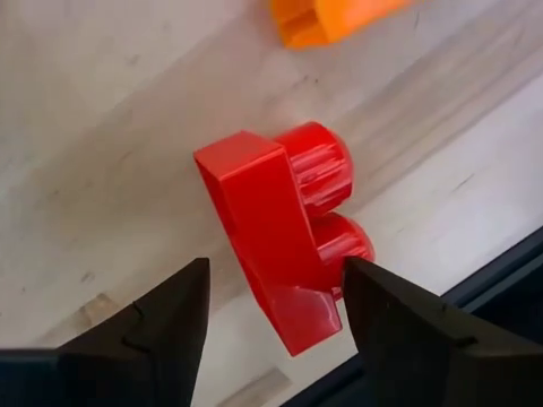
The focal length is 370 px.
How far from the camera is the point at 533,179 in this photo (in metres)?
0.152

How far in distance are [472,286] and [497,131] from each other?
0.224 ft

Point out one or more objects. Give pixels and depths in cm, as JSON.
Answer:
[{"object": "red block", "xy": [282, 226], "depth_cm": 9.4}]

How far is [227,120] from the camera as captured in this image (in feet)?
0.365

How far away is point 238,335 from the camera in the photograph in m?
0.144

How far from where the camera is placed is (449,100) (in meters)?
0.129

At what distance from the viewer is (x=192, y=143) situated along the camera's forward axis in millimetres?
111

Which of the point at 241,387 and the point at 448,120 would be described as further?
the point at 241,387

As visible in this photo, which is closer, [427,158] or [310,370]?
[427,158]

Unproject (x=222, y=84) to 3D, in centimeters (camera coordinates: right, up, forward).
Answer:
(-1.5, 3.5, 10.7)

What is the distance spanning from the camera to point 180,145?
110mm

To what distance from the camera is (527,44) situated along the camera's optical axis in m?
0.129

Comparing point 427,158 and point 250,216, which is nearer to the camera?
point 250,216

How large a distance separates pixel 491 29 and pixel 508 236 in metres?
0.085

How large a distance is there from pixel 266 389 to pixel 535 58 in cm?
16.3

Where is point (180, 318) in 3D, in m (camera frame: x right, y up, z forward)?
(-0.018, -0.023, 0.071)

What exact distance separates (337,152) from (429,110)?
0.047 m

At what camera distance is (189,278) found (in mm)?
87
